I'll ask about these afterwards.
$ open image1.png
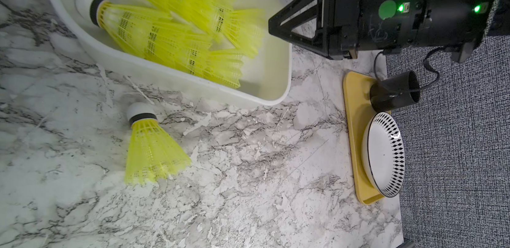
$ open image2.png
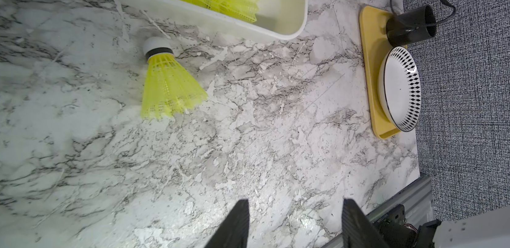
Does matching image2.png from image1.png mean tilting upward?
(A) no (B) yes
(A)
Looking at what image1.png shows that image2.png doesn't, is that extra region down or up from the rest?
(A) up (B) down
(A)
